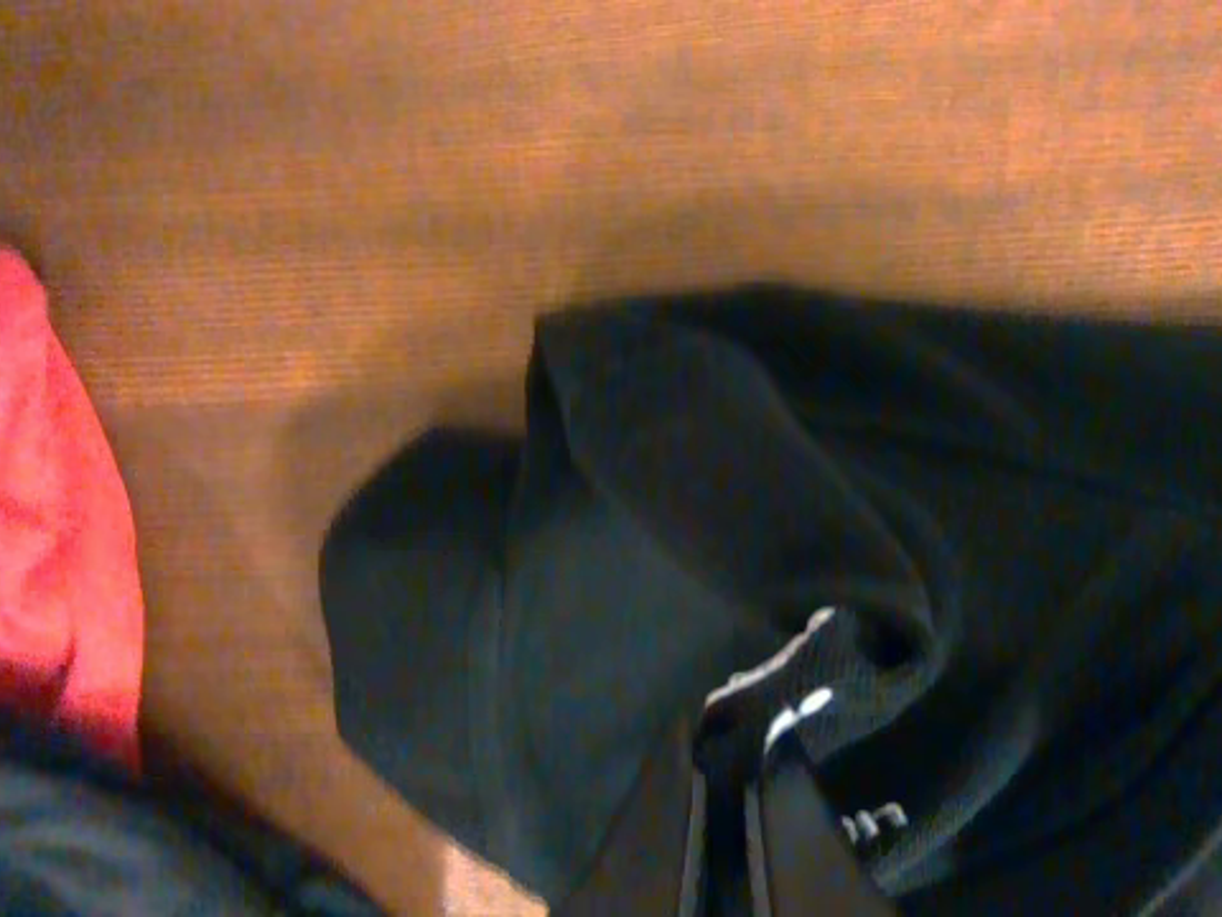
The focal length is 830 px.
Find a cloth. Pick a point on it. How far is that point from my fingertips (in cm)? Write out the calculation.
Where the fingertips would meet: at (727, 753), depth: about 9.5 cm
Cloth: at (29, 574), depth: about 21.7 cm
Forward = object depth - fingertip depth = 21.7 - 9.5 = 12.2 cm
Right of the fingertips: about -18.6 cm
Down from the fingertips: about -0.3 cm
Distance = sqrt(forward^2 + right^2 + down^2) = sqrt(12.2^2 + (-18.6)^2 + (-0.3)^2) = 22.2 cm
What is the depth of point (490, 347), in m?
0.239
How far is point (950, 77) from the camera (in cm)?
23.2
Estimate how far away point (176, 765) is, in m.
0.246
